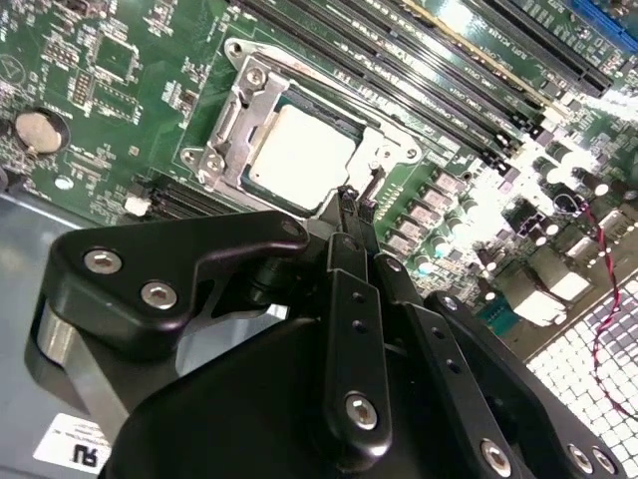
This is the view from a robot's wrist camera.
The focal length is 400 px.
Question: How far does the camera sit from the cpu cover at [243, 104]?
(1) 178 millimetres (2) 87 millimetres
Answer: (1) 178 millimetres

Question: Where along the depth axis is the spot at pixel [281, 270], counting from the camera?
(1) 110 millimetres (2) 213 millimetres
Answer: (1) 110 millimetres

Question: depth of the spot at pixel [111, 96]
(1) 180 millimetres (2) 340 millimetres
Answer: (1) 180 millimetres

